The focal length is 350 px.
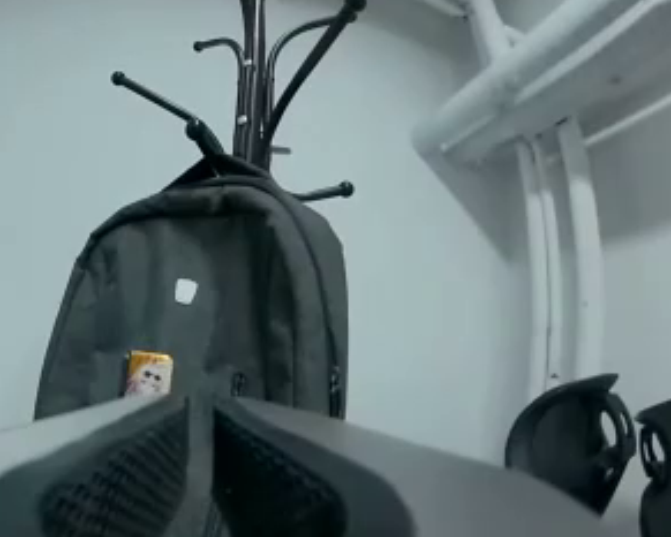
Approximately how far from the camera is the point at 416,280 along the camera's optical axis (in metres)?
1.405

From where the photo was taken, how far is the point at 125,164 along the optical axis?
0.964m

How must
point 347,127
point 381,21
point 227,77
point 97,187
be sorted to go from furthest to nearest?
point 381,21
point 347,127
point 227,77
point 97,187

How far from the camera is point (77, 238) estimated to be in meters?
0.875

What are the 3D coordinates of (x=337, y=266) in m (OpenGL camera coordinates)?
(0.002, 0.002, -0.296)

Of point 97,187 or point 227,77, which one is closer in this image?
point 97,187

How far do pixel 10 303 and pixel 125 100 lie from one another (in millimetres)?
822

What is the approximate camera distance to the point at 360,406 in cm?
124.2

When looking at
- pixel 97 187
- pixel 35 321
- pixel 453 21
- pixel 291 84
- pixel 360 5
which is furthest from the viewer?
pixel 453 21

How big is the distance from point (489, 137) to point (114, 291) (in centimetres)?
151.9

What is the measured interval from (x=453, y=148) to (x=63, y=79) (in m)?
1.645

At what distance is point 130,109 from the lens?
0.984m

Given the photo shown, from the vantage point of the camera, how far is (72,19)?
894 mm

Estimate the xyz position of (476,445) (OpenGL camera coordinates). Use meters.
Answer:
(0.612, -0.724, -1.454)

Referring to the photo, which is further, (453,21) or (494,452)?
(453,21)

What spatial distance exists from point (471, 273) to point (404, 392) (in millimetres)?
568

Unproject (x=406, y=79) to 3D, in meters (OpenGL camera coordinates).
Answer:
(0.381, 0.863, -1.566)

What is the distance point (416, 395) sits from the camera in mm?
1343

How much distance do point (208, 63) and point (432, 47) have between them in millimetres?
1206

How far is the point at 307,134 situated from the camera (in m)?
1.285

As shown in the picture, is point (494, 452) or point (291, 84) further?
point (494, 452)

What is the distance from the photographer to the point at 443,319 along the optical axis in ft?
4.721

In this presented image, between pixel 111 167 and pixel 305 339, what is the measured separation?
3.490ft
